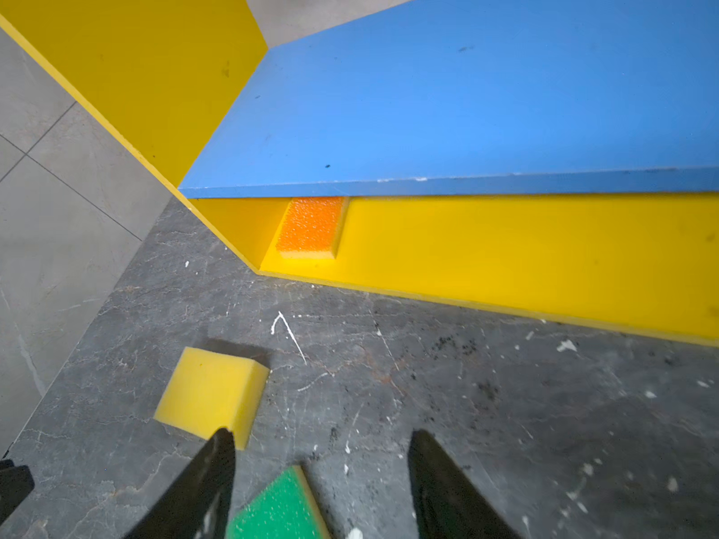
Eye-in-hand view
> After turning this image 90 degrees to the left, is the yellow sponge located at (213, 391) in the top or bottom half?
bottom
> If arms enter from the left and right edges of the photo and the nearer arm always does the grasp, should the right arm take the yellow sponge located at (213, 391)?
no
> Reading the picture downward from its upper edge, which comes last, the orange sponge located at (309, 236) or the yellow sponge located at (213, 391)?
the yellow sponge
